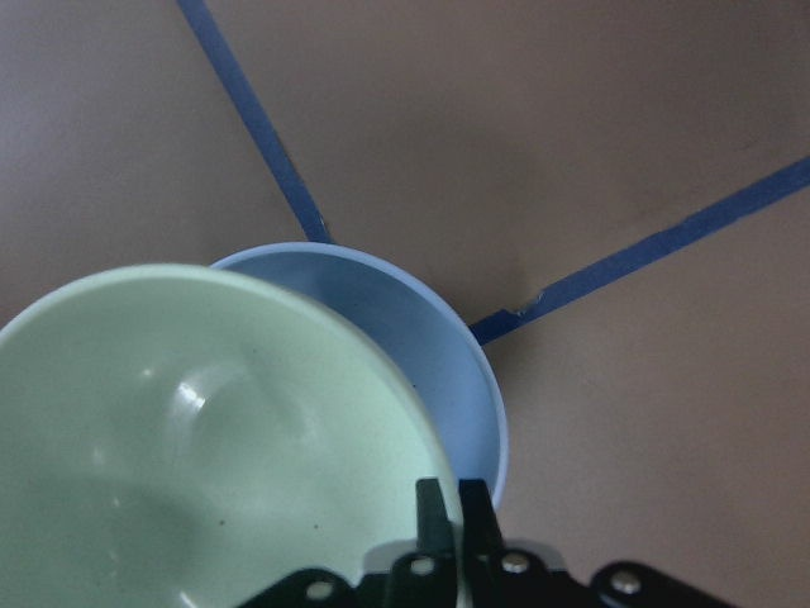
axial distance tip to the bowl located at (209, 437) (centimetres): 2
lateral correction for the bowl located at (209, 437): left
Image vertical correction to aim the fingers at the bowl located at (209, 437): up
